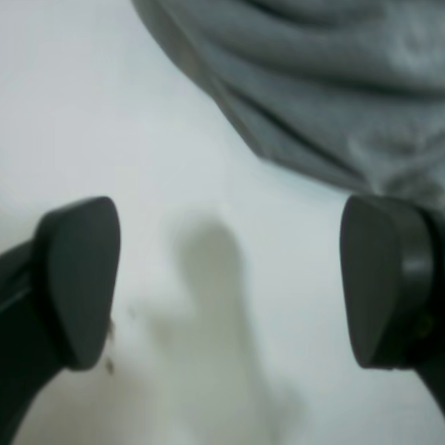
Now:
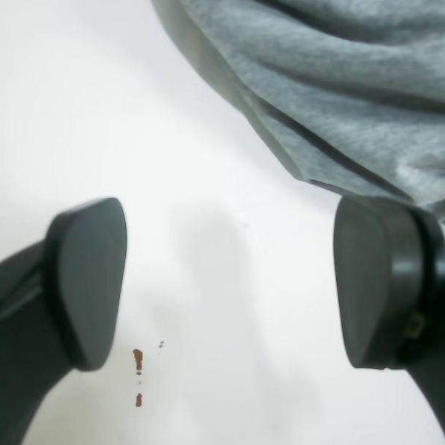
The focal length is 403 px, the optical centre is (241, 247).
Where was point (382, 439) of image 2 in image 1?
[328, 396]
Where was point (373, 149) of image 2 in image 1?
[327, 129]
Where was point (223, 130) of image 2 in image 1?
[190, 113]
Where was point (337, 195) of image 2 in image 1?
[294, 174]
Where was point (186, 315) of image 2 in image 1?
[148, 281]
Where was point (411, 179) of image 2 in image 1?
[363, 159]
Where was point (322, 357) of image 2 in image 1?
[275, 321]
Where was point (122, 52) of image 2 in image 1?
[98, 41]
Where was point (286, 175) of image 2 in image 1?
[248, 154]
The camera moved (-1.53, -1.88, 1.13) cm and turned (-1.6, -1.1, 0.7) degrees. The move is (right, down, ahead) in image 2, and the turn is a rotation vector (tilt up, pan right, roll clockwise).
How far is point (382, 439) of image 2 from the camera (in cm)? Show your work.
In image 1: (328, 396)
Lens distortion: small
Corrected for the turn = (328, 396) rotated by (1.6, 1.1, -0.7) degrees = (337, 383)
Disparity in y = 383 − 439 = -56 px
Pixels from centre = 383 − 247 = 136 px
Depth = (focal length × move down − pixels from centre × move ahead) / disparity = (403 × (-1.88) − 136 × 1.13) / (-56) = (-757.64 − 153.68) / (-56) = -911.32 / (-56) = 16.3 cm
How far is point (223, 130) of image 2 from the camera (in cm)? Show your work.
In image 1: (190, 113)
Lens distortion: small
Corrected for the turn = (190, 113) rotated by (1.6, 1.1, -0.7) degrees = (196, 101)
Disparity in y = 101 − 130 = -29 px
Pixels from centre = 101 − 247 = -146 px
Depth = (focal length × move down − pixels from centre × move ahead) / disparity = (403 × (-1.88) − (-146) × 1.13) / (-29) = (-757.64 − (-164.98)) / (-29) = -592.66 / (-29) = 20.4 cm
